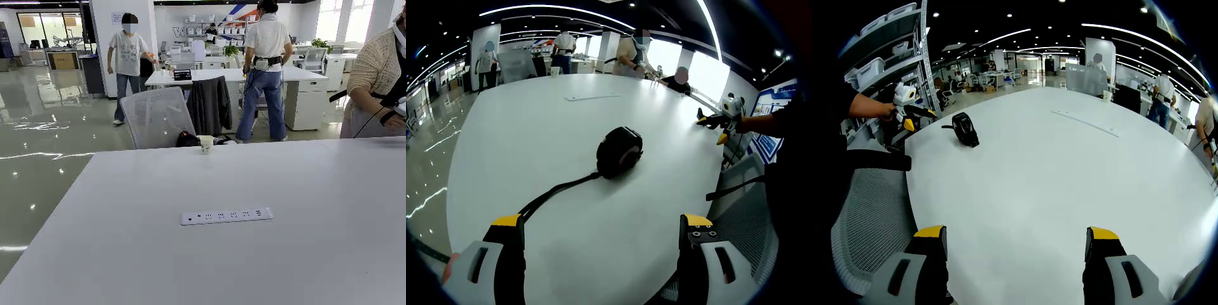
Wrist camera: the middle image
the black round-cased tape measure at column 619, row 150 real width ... 9.9 cm
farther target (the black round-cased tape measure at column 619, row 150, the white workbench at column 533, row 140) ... the white workbench
